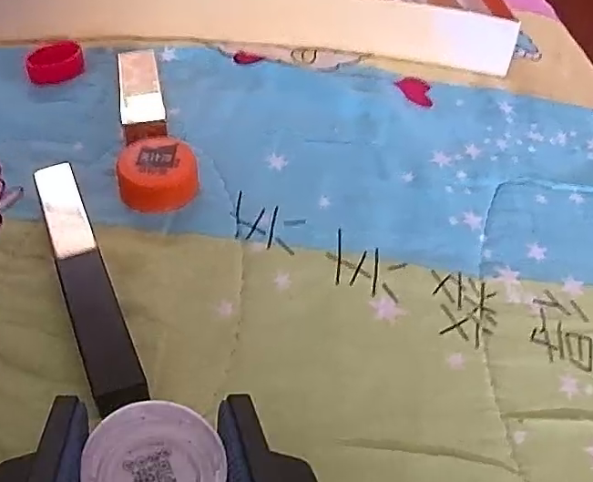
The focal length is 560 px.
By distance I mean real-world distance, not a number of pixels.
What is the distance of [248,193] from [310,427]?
0.304 ft

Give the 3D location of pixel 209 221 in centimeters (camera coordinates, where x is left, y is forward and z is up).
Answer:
(3.0, 19.4, 0.7)

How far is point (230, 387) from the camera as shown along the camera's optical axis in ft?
0.495

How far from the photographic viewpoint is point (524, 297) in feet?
0.603

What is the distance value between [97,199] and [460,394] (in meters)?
0.142

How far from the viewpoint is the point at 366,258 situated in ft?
0.616

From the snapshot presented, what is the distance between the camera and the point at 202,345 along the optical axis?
159mm

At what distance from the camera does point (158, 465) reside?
10.4 centimetres

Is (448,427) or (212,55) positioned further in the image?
(212,55)

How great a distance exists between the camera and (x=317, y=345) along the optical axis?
0.163 m

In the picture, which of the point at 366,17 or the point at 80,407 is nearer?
the point at 80,407

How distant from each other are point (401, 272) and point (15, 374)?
126 millimetres

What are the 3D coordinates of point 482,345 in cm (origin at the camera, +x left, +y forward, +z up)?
(-6.0, 16.9, -3.2)

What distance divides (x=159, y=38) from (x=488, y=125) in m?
0.176

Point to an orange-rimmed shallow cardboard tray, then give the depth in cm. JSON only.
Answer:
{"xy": [253, 24], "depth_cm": 27.8}

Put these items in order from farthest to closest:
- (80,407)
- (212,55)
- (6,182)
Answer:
(212,55) > (6,182) > (80,407)

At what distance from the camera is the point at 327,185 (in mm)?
211

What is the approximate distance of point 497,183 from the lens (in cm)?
22.4
